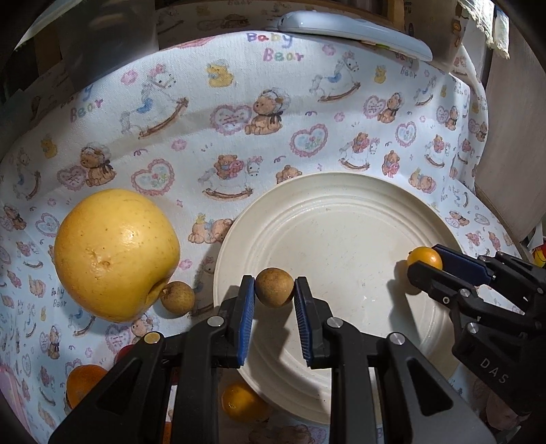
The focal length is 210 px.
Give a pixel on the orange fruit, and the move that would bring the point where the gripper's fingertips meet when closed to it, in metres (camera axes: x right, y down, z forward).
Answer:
[424,257], offset (0.111, -0.013, -0.009)

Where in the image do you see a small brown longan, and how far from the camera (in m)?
(273, 287), 0.111 m

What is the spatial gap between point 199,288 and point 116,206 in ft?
0.278

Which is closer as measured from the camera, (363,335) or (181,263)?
(363,335)

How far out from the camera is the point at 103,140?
9.6 centimetres

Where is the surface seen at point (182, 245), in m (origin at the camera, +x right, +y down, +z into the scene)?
(-0.076, 0.015, 0.168)

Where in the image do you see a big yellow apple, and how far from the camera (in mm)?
(115,254), 80 mm

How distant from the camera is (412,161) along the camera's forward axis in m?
0.212

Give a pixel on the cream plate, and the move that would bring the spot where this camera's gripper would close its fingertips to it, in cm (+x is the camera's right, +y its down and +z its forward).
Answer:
[341,204], offset (6.2, -5.6, 4.9)

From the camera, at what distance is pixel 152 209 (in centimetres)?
10.8

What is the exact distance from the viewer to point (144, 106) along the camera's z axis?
0.313 ft

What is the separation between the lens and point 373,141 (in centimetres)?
18.9

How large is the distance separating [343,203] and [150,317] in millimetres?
187

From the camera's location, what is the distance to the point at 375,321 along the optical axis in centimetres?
12.0

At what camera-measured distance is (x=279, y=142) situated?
0.520 ft

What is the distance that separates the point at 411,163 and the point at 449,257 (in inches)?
5.84

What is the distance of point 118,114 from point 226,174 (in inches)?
3.87

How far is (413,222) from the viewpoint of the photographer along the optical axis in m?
0.164

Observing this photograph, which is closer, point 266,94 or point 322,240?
point 266,94

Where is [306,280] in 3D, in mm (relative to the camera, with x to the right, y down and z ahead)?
(19, 29, 113)

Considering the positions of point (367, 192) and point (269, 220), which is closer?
point (269, 220)
